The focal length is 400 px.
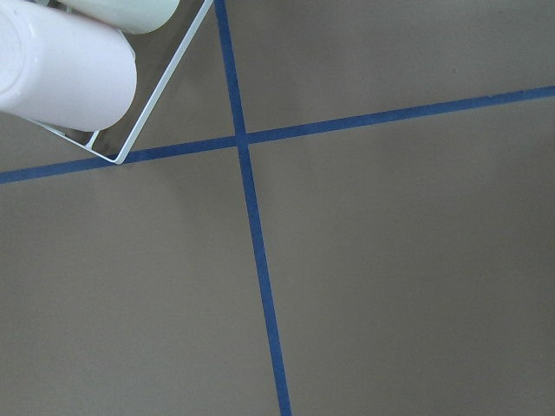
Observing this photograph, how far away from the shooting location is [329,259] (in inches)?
14.47

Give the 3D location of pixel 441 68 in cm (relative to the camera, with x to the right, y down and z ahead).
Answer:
(15.2, -13.3, 37.5)

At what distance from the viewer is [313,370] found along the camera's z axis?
14.38 inches

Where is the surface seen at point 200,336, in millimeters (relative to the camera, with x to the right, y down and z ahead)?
(-69, 114, 362)

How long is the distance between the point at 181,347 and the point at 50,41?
0.861 ft

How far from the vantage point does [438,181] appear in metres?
0.372

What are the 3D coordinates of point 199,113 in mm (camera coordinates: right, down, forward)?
(-71, -88, 366)

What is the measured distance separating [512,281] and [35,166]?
0.447 metres

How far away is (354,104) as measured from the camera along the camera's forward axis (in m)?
0.371

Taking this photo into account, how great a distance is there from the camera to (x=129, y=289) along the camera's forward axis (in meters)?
0.361

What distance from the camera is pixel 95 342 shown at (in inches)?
14.14

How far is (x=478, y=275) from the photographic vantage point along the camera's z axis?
1.220 feet

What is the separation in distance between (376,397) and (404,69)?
30.2cm

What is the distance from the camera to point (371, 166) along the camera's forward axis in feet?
1.216

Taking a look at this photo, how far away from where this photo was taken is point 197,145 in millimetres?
366

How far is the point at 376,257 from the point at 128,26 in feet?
0.896

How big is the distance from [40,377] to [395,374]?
0.319 metres

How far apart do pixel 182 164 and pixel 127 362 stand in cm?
18.4
